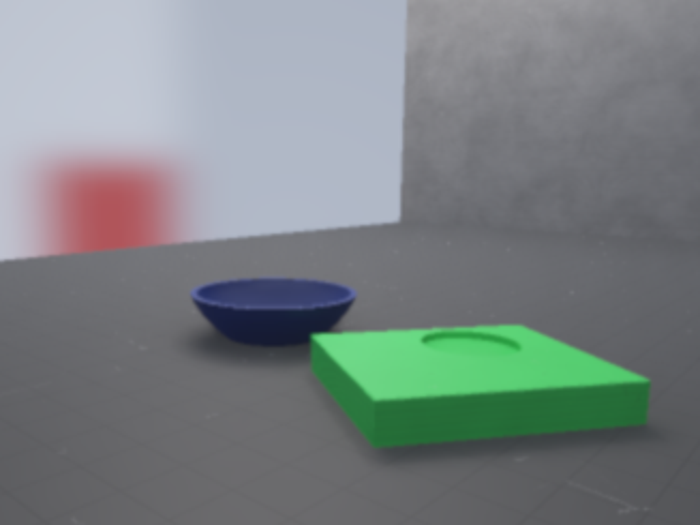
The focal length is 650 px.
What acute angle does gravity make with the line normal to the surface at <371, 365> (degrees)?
~0 deg
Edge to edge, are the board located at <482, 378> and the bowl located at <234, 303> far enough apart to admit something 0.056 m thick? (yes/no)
no
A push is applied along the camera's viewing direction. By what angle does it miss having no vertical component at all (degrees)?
~8 deg
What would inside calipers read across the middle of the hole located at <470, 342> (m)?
~0.050 m
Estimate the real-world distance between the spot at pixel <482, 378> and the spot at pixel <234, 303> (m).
~0.216 m
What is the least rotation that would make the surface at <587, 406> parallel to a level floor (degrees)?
~90 deg
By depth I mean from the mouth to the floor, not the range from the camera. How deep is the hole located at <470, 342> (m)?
~0.004 m
